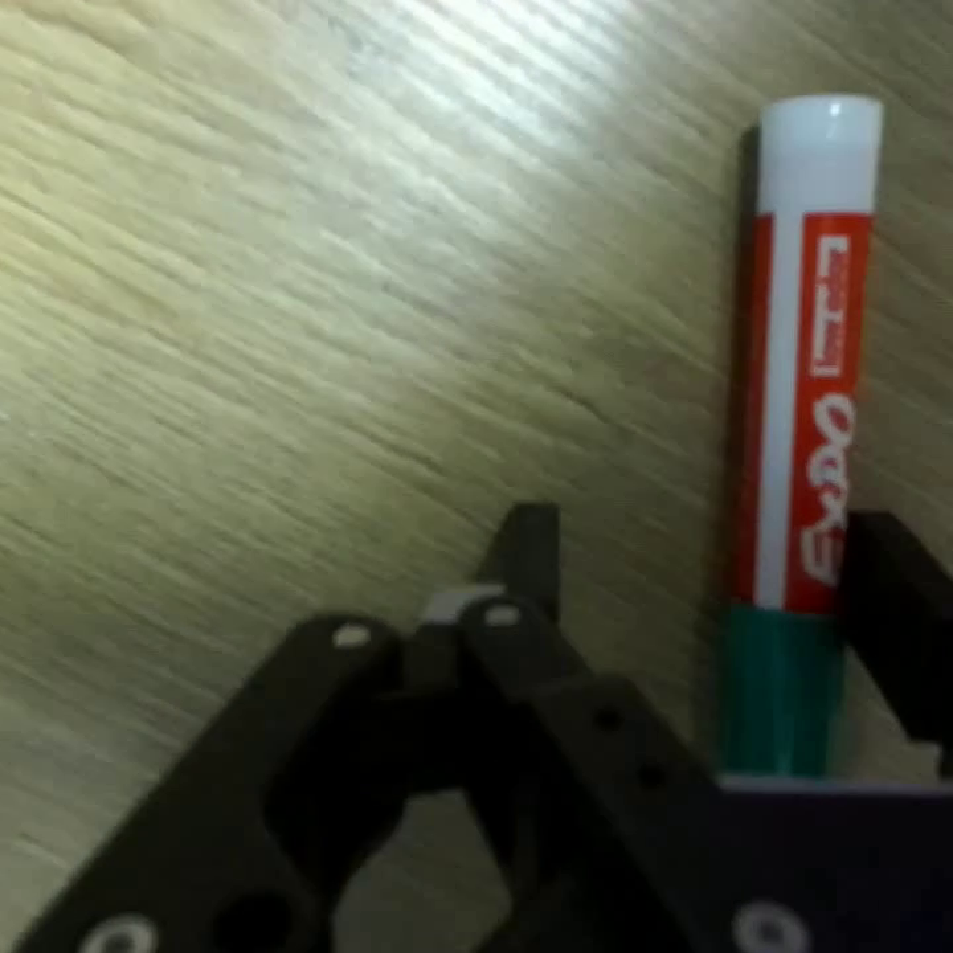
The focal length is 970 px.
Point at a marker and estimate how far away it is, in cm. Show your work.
Pixel: (818, 134)
Opposite edges: (741, 431), (851, 438)
Apparent span = √((851 - 741)² + (438 - 431)²) = 110 px
Real span ≈ 1.8 cm
Distance from the camera = focal length · real span / apparent span = 970 · 1.8 / 110 = 15.9 cm
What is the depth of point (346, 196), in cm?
16.5
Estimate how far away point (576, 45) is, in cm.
16.5
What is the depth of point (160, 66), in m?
0.159
